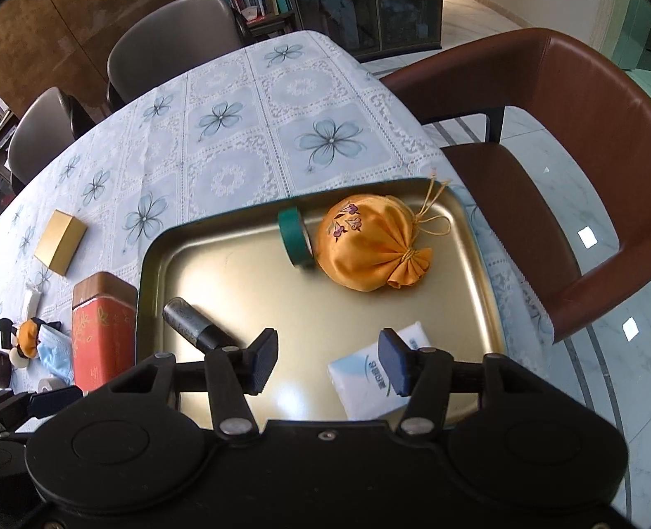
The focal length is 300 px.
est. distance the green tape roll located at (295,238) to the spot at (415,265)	10 centimetres
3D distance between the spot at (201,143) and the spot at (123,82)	86 centimetres
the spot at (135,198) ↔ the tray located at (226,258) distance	21 centimetres
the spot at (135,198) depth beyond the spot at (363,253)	14 centimetres
